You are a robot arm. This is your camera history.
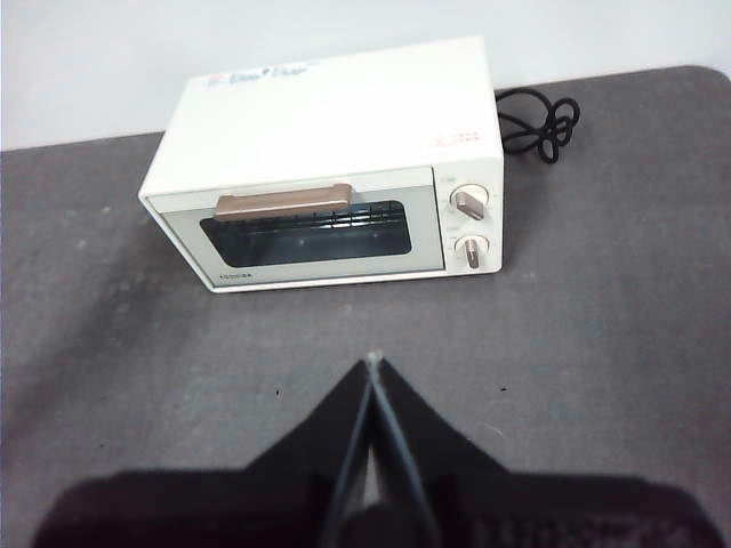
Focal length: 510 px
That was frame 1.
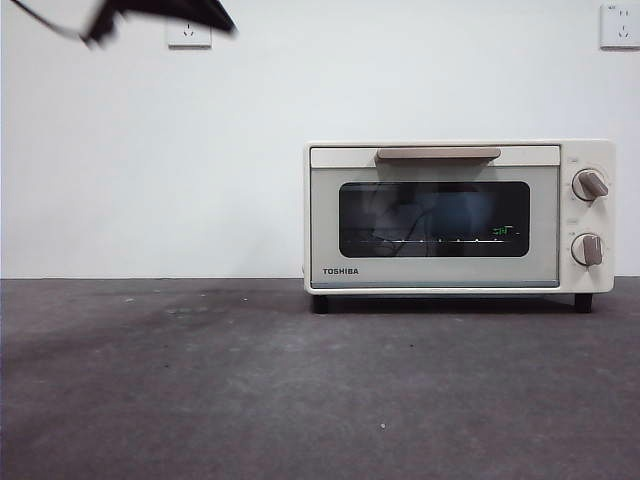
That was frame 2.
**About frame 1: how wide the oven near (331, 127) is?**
Approx. 0.349 meters.

